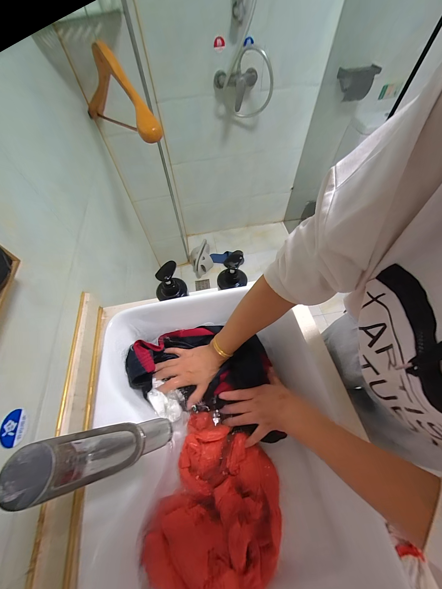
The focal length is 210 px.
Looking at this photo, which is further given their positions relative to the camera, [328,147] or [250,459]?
[328,147]

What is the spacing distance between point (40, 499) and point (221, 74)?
151.0 centimetres

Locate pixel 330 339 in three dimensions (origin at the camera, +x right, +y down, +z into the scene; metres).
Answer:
(0.276, 0.115, 0.532)

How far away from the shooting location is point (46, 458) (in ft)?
0.580

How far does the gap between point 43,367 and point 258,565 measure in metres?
0.462

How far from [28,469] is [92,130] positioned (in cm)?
101.4

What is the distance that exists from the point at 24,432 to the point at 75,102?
2.956 ft

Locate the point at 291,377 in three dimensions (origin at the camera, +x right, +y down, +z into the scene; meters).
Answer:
(0.144, 0.170, 0.428)

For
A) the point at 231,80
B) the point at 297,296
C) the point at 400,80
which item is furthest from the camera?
the point at 400,80

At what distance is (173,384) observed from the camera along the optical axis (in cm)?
41.3

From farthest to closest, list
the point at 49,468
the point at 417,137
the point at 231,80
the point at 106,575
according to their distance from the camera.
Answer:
the point at 231,80
the point at 106,575
the point at 49,468
the point at 417,137

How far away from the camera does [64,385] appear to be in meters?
0.420

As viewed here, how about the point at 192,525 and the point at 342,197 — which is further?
the point at 192,525

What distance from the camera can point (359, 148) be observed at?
0.201 meters

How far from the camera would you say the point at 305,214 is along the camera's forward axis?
5.438 ft

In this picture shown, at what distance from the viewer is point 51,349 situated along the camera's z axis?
16.37 inches

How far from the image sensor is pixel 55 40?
59.2 cm

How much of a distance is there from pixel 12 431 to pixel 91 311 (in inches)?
11.28

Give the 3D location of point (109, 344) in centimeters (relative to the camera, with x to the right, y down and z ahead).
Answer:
(-22.0, 9.8, 41.4)

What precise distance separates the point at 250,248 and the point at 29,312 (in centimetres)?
155.6

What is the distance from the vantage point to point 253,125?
4.062 feet

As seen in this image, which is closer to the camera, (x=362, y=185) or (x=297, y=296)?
(x=362, y=185)

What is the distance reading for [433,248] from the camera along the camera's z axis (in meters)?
0.164
